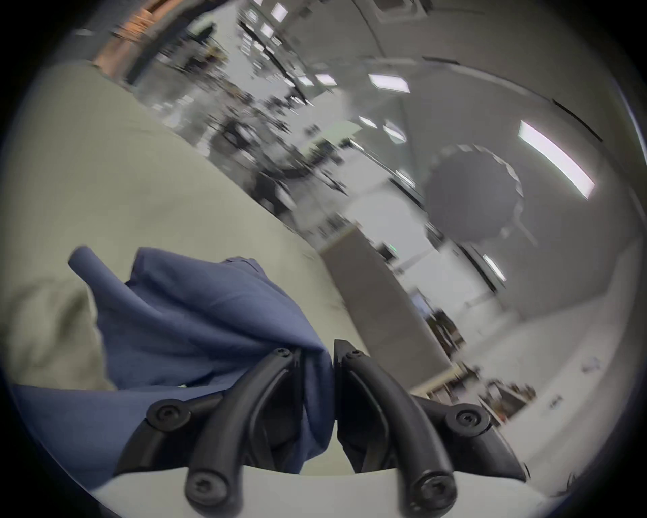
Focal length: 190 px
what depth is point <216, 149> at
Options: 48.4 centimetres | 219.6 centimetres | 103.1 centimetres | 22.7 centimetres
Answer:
219.6 centimetres
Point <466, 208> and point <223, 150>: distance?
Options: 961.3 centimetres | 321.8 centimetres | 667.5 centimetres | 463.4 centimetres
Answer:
321.8 centimetres
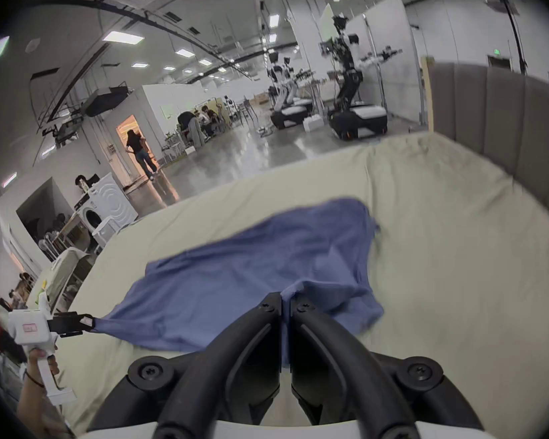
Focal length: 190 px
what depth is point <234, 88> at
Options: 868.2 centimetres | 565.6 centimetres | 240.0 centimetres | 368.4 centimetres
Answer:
565.6 centimetres
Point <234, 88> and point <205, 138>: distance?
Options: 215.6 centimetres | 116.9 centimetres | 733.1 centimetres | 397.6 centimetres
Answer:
215.6 centimetres
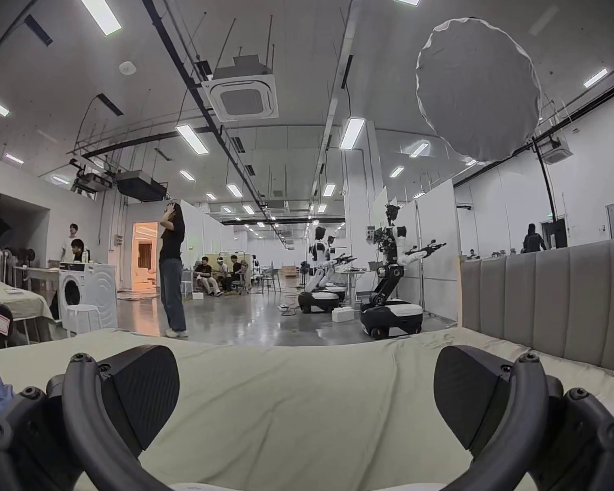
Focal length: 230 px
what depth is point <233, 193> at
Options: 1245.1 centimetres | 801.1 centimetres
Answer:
801.1 centimetres
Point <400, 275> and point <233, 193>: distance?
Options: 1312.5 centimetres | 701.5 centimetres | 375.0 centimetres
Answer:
701.5 centimetres
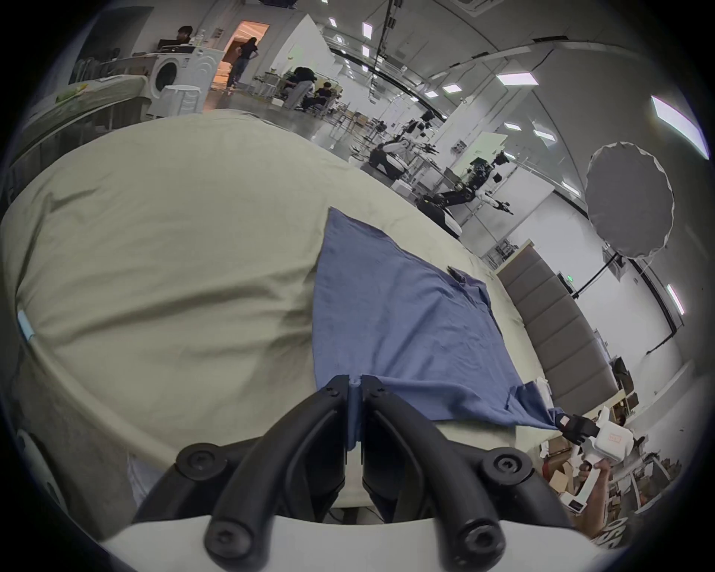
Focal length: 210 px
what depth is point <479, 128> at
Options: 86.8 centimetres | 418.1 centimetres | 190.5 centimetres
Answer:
418.1 centimetres
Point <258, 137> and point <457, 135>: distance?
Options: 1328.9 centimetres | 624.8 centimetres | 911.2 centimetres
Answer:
624.8 centimetres
